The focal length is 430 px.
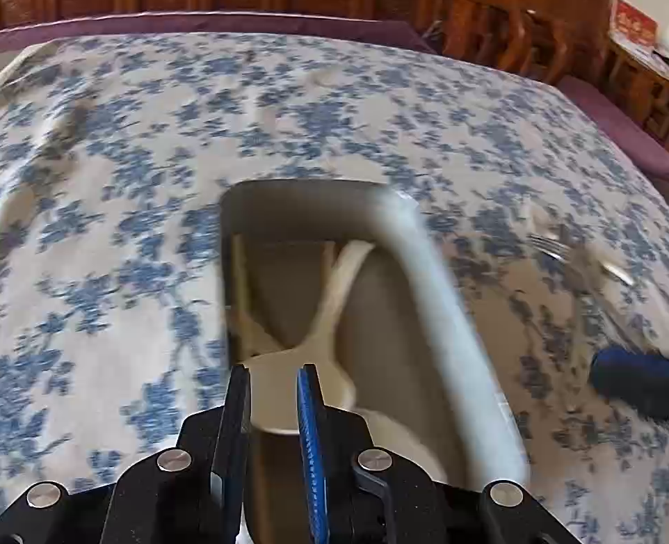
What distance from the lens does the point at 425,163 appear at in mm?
404

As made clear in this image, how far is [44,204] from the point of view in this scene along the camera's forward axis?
0.273 m

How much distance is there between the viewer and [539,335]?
0.286 metres

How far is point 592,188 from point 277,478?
49.8cm

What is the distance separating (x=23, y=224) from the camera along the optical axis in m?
0.255

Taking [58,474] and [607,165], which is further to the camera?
[607,165]

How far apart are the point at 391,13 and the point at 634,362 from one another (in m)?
1.327

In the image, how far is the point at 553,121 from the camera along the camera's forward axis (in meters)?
0.600

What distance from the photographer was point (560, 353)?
27.9 cm

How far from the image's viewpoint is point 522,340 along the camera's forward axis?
0.916 feet

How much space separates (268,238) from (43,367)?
16.4 cm

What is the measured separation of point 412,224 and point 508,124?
37.6cm

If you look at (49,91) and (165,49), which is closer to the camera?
(49,91)

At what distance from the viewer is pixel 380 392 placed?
232 mm

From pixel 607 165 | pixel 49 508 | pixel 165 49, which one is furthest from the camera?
pixel 607 165

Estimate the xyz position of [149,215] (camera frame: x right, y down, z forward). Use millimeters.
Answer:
(-133, -42, 287)

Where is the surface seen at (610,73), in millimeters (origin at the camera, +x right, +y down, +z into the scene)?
(1115, -759, 1293)

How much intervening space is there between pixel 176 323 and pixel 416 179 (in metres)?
0.250

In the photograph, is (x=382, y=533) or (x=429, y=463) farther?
(x=429, y=463)

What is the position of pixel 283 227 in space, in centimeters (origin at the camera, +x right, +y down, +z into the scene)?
(-3.3, -2.9, 27.8)

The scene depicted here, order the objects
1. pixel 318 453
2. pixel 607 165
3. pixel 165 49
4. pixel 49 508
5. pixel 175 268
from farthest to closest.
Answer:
pixel 607 165 → pixel 165 49 → pixel 175 268 → pixel 318 453 → pixel 49 508

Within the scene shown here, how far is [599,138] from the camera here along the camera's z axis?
61.7 centimetres

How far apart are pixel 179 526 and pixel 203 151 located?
1.097 feet
